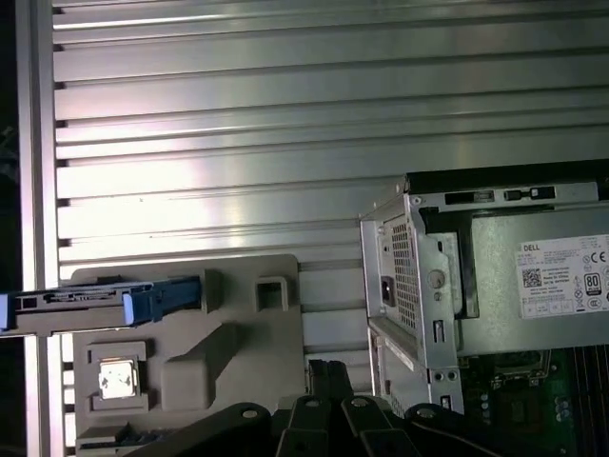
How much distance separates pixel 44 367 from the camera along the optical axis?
1.178ft

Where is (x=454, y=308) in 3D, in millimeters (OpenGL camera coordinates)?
(78, -39, -194)

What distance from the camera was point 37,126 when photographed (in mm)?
373

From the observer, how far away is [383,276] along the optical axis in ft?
1.09

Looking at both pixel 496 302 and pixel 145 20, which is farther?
pixel 145 20

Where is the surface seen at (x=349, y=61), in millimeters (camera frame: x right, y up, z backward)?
(46, 174, -379)

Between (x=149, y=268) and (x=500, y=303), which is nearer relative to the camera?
(x=500, y=303)

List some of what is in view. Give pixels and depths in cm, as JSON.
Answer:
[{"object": "slatted aluminium table", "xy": [239, 114], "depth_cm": 37.5}, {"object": "open computer case", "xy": [419, 287], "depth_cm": 19.4}, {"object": "fixture", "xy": [239, 344], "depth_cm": 35.5}, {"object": "disk", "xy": [67, 305], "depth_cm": 20.9}]

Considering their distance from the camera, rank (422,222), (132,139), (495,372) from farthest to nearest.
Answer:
(132,139), (495,372), (422,222)

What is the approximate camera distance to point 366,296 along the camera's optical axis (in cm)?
35.5

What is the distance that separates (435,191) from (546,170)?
6.2 cm

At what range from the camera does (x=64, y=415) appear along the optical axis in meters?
0.36

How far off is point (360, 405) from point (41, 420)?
38.5 centimetres

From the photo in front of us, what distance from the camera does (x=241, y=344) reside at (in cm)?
35.5

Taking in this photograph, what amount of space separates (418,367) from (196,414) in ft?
0.78

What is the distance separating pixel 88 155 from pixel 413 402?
0.36 metres

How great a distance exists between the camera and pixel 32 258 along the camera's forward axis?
1.195 ft

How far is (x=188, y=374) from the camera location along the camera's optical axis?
0.710 ft
